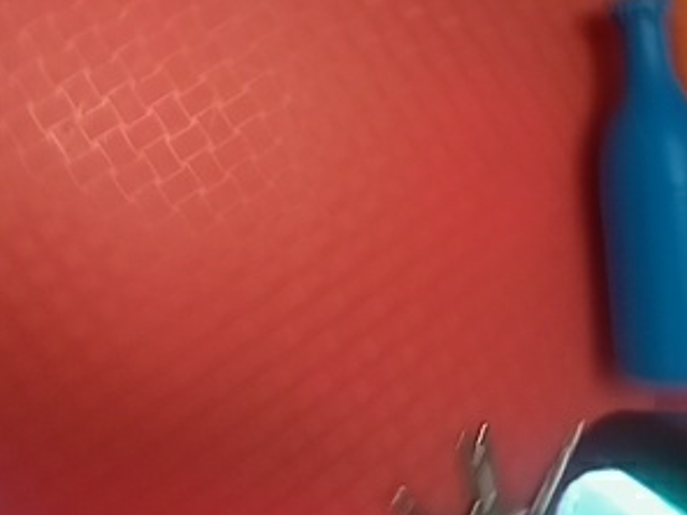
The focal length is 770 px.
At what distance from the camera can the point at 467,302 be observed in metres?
0.234

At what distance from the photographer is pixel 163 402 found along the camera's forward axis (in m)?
0.206

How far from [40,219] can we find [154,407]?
2.32 inches

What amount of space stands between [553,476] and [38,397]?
0.154 metres

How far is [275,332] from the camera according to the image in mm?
216

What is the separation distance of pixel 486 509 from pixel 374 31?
14.6 cm

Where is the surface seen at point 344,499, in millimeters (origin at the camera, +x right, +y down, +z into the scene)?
(1, 70, 225)

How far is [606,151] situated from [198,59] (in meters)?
0.120

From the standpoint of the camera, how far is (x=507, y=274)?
237 millimetres

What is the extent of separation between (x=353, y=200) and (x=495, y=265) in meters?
0.048

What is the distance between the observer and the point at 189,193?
205 mm

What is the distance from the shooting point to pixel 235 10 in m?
0.207

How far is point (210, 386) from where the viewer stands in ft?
0.690

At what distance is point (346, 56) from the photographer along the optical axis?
0.716 feet

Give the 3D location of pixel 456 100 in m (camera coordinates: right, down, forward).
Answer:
(0.034, -0.046, 0.229)

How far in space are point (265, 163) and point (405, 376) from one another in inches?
2.93

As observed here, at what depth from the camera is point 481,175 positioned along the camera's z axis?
23.3cm

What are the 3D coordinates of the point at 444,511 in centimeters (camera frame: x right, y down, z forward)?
(3.0, 7.6, 23.6)
